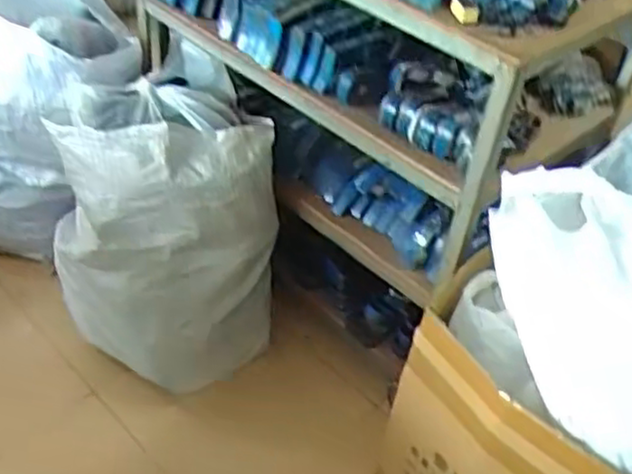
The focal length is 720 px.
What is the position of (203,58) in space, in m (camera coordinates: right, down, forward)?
(-0.244, -0.390, 1.587)

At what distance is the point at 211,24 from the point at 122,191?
390mm

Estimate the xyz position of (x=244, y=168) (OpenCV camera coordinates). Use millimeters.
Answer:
(-152, -146, 1551)

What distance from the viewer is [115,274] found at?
1.558 metres

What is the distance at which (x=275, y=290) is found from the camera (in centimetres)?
190.3

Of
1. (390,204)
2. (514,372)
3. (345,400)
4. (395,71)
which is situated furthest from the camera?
(345,400)

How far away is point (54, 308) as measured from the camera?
1.811m

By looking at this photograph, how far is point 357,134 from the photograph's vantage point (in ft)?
4.709

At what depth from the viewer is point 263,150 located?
1.563m

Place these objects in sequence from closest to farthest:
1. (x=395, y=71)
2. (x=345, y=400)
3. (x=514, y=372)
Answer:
(x=514, y=372)
(x=395, y=71)
(x=345, y=400)

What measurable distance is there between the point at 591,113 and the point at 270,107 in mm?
741

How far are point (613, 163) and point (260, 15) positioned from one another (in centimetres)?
74.6

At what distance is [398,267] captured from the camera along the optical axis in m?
1.602

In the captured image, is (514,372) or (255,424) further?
(255,424)

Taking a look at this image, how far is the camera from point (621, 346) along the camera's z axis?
3.753ft

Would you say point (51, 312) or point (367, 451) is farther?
point (51, 312)

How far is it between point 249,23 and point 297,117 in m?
0.224

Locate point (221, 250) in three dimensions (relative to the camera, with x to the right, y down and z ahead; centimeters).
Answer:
(-20.3, 2.8, 155.1)

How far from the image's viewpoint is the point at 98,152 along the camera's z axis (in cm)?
146.3

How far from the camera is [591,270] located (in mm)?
1123

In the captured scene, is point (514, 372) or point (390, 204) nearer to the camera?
point (514, 372)

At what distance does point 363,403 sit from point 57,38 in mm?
1105

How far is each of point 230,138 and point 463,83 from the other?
0.502 meters
